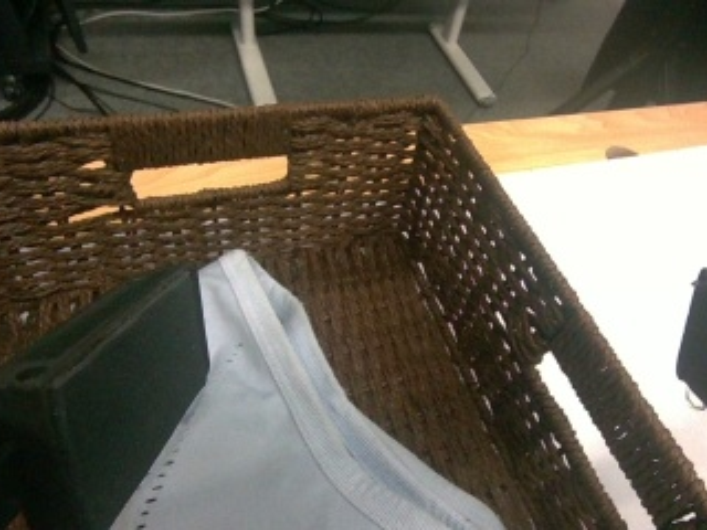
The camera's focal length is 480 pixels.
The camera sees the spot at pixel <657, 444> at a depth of 16cm.
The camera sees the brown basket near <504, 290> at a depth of 24cm.
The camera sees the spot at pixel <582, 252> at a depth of 38cm.
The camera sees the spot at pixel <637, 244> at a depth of 39cm.
